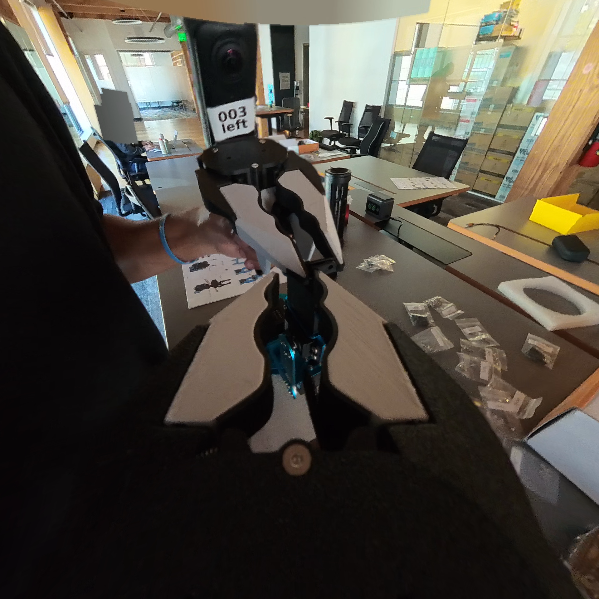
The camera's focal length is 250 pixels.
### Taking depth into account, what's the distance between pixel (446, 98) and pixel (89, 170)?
Best guess: 19 ft.

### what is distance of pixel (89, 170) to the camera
Its depth is about 13 ft.

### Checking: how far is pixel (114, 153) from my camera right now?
Close to 10 ft.

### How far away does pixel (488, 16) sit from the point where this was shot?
It's 10 ft away.

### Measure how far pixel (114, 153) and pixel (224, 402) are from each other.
My estimate is 14 ft.

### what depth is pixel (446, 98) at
Looks like 13 ft.

